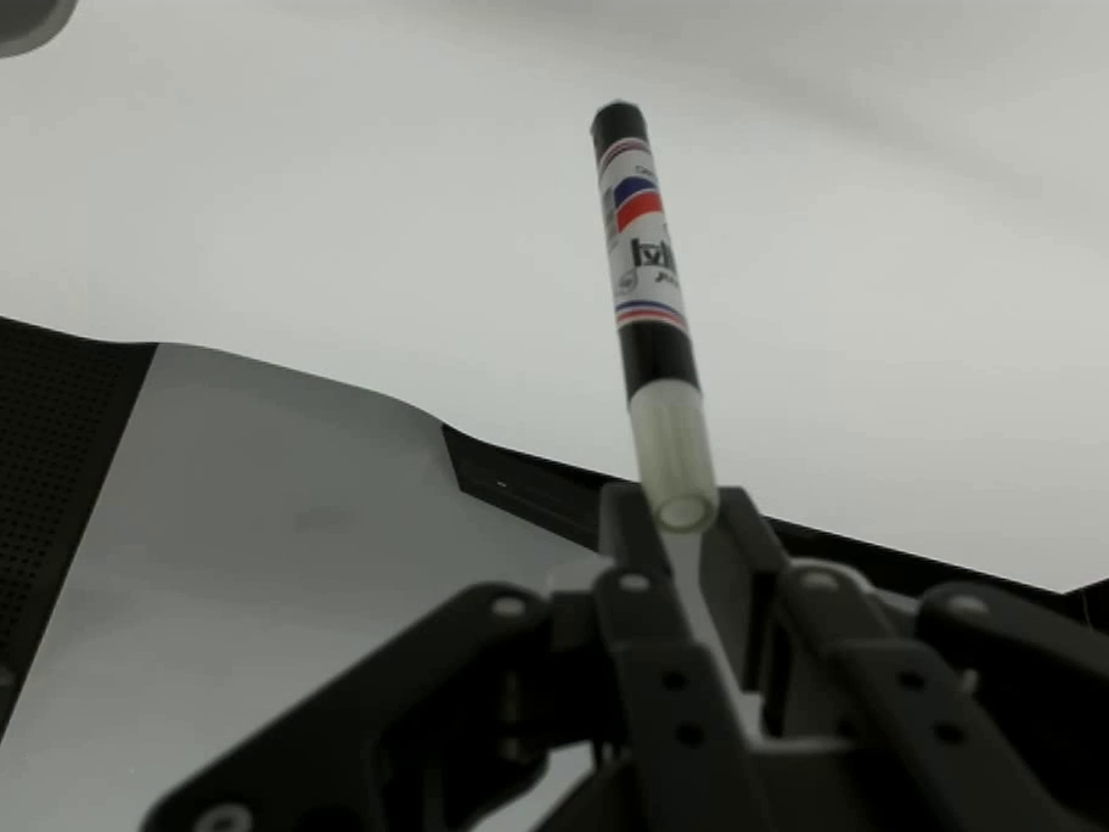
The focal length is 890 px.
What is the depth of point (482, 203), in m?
0.407
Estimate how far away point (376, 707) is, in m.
0.100
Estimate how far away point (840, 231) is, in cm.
39.2
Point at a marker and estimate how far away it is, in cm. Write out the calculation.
Location: (647, 296)
Opposite edges: (617, 323), (684, 312)
Span in the image = √((684 - 617)² + (323 - 312)²) = 68 px
True span ≈ 1.4 cm
Distance = focal length · true span / span in the image = 890 · 1.4 / 68 = 18.3 cm
